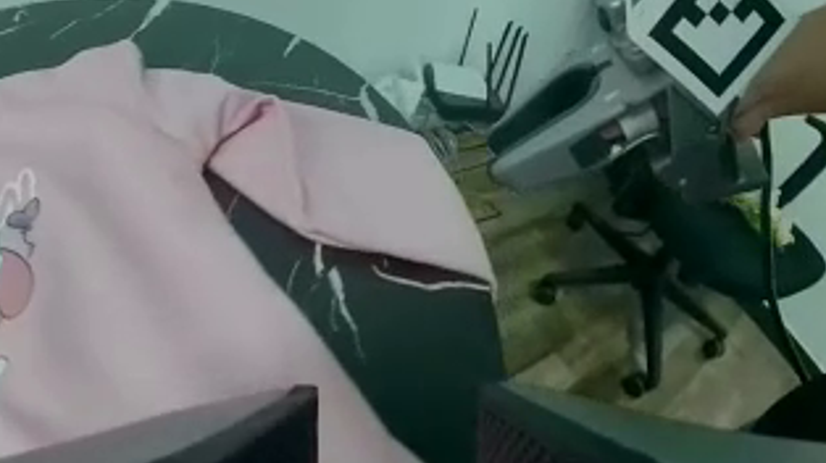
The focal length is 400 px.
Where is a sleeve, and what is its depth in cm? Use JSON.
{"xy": [356, 185], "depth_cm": 23.7}
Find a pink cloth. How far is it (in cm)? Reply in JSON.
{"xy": [22, 272], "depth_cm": 15.3}
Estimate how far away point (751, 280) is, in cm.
64.1
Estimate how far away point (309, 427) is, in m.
0.087
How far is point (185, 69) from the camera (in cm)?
32.1
